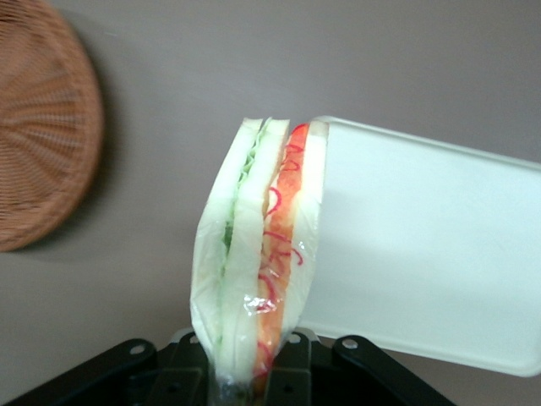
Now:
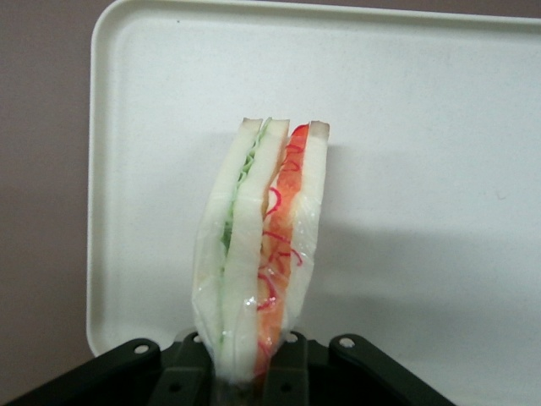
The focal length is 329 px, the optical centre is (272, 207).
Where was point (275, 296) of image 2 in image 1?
moved
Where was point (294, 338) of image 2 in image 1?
on the gripper
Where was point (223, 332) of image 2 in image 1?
moved
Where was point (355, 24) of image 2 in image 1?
[443, 147]
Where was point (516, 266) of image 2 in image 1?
[505, 284]
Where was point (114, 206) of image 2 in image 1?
hidden
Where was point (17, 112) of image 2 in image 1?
hidden
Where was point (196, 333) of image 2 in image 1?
on the gripper
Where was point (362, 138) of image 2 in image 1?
[437, 207]
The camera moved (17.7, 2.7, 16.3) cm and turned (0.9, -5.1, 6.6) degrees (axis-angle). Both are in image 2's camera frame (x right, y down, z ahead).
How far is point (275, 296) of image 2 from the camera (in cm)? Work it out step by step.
Match in image 1: it moved, so can't triangulate
Estimated depth ≈ 10.5 cm
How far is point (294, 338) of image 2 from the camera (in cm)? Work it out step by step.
Match in image 1: it moves with the camera, so can't triangulate
Estimated depth ≈ 11.6 cm
